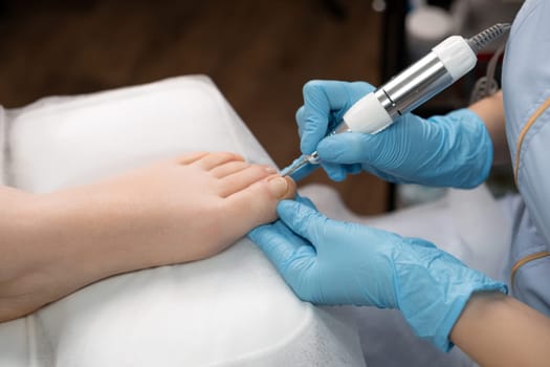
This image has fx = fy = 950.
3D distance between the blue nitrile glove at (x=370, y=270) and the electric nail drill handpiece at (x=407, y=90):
12.7 centimetres
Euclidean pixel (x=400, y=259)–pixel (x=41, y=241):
25.3 centimetres
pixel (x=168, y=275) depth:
67.6 centimetres
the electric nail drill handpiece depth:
65.2 centimetres
